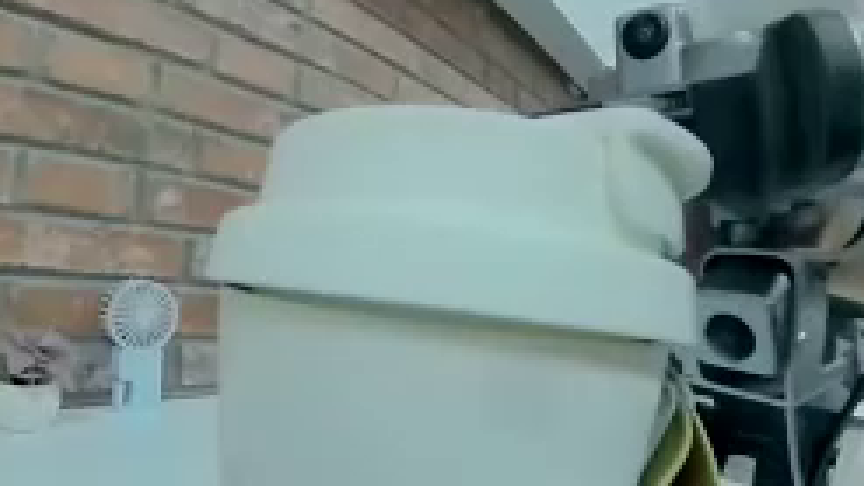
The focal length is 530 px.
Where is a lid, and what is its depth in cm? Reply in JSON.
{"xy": [432, 208], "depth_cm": 6.1}
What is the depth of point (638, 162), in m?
0.065
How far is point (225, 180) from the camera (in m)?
0.567
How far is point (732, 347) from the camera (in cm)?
15.6
